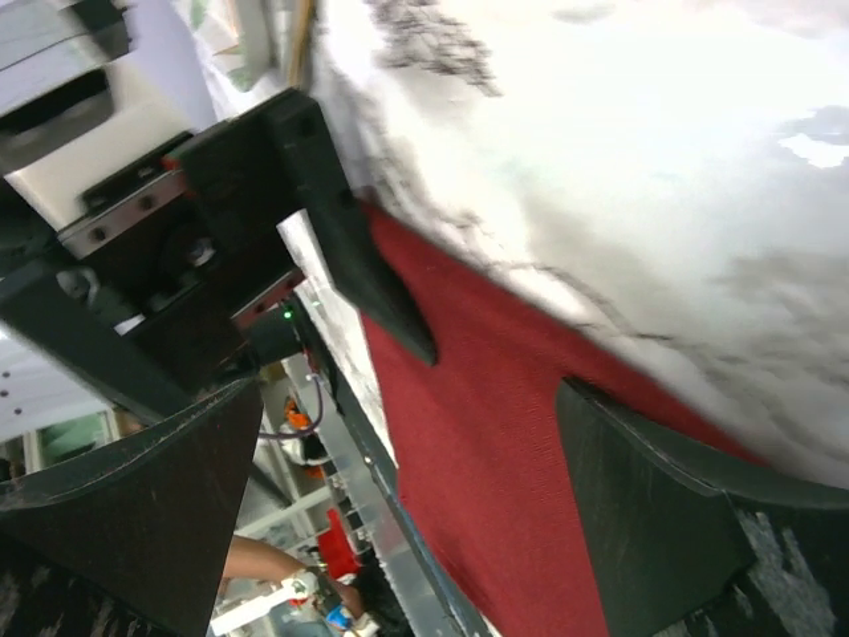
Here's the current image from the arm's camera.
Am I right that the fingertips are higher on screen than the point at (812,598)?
Yes.

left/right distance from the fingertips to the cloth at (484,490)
Best guess: 3.3 centimeters to the right.

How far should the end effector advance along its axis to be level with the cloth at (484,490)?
About 1.6 centimeters.

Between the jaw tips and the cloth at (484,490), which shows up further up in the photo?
The jaw tips are further up in the photo.

